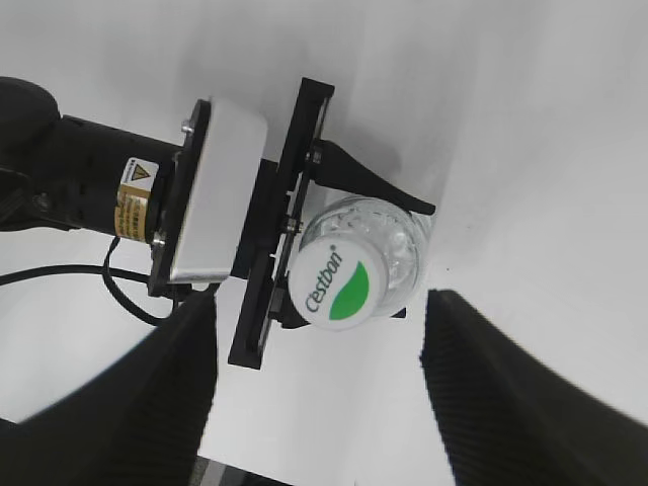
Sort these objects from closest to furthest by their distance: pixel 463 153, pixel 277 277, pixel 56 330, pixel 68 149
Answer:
1. pixel 68 149
2. pixel 277 277
3. pixel 463 153
4. pixel 56 330

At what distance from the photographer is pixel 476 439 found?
8.8 cm

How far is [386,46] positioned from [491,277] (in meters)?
0.16

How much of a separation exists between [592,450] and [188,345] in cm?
6.9

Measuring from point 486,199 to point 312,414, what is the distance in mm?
194

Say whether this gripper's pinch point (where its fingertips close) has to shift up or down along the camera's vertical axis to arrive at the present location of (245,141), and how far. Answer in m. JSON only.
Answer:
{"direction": "up", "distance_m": 0.056}

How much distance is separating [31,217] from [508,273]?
10.59 inches

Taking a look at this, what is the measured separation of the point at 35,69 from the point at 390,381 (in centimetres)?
34.4

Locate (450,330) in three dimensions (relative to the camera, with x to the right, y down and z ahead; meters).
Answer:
(0.025, 0.021, 0.100)

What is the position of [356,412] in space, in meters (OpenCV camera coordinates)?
(0.021, 0.132, 0.351)

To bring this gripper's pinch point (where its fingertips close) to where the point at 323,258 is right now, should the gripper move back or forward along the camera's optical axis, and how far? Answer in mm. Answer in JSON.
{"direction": "forward", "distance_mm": 37}

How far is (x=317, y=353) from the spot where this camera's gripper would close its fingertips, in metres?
0.24

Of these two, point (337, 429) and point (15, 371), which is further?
point (15, 371)

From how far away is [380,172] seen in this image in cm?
32.1

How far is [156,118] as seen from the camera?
35.4 cm

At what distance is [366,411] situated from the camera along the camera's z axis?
34.9 cm

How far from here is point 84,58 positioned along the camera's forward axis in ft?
1.19

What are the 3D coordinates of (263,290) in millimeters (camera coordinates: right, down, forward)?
(-33, 34, 260)

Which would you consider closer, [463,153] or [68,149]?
[68,149]

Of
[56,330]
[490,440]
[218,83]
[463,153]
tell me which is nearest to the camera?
[490,440]

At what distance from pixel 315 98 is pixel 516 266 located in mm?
162

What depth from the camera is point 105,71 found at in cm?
35.9

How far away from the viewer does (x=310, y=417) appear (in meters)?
0.36

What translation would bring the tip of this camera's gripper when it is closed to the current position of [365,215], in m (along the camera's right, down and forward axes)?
(0.018, -0.029, 0.096)

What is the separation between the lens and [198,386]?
10.4 centimetres

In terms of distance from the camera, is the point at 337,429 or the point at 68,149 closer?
the point at 68,149

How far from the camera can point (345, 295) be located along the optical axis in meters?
0.16
